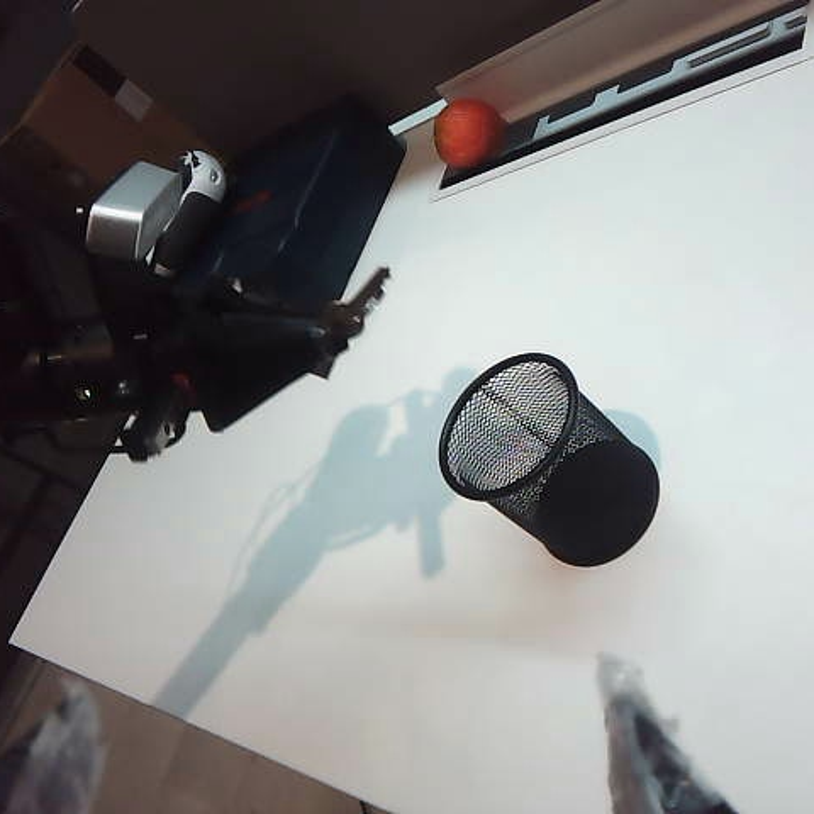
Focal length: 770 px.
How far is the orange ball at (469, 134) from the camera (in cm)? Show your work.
Real span: about 6.7 cm
Edge pixels: (469, 99), (469, 167)
Apparent span = 167 - 99 = 68 px
Depth = focal length * real span / apparent span = 770 * 6.7 / 68 = 75.9 cm
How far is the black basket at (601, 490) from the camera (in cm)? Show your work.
Real span: about 12.8 cm
Edge pixels: (468, 387), (628, 546)
Apparent span = sqrt((628 - 468)^2 + (546 - 387)^2) = 226 px
Depth = focal length * real span / apparent span = 770 * 12.8 / 226 = 43.6 cm
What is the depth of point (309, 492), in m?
0.69
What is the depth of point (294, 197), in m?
0.84
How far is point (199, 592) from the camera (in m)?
0.73
